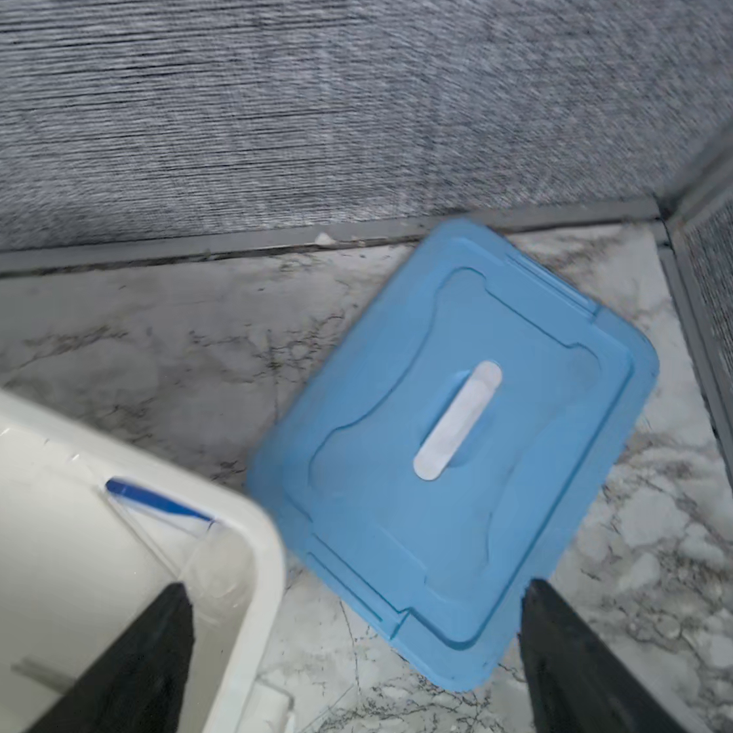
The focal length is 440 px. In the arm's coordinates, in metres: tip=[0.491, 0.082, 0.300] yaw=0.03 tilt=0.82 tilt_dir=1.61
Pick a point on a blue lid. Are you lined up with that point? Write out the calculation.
Blue lid: at (435, 461)
Spot straight below the gripper: (348, 556)
Gap right in the picture ~ 0.074 m
Gap up in the picture ~ 0.069 m
Picture right, in the arm's axes = (cos(yaw), sin(yaw)) = (cos(0.03), sin(0.03)) = (1.000, 0.030)
Picture up, in the arm's axes = (-sin(yaw), cos(yaw)) = (-0.030, 1.000)
Move = gap right * picture right + gap up * picture up = 0.074 * (1.000, 0.030) + 0.069 * (-0.030, 1.000) = (0.072, 0.071) m
Target = tip + move = (0.491, 0.082) + (0.072, 0.071) = (0.563, 0.153) m
Distance to move = sqrt(0.072**2 + 0.071**2) = 0.101 m
Lined up (within 0.02 m)? 0.101 >= 0.02, so no
